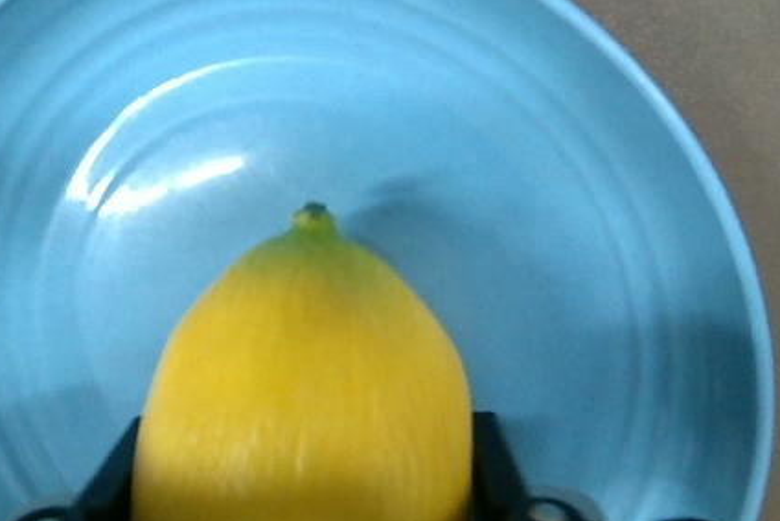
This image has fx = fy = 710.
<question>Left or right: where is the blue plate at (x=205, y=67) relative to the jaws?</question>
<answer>Left.</answer>
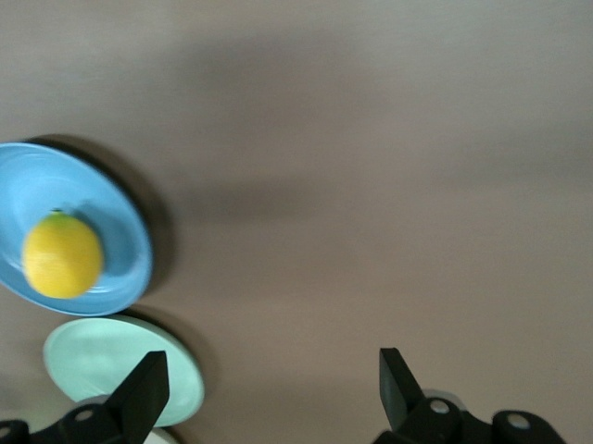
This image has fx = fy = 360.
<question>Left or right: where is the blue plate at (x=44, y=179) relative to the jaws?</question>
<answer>Left.</answer>
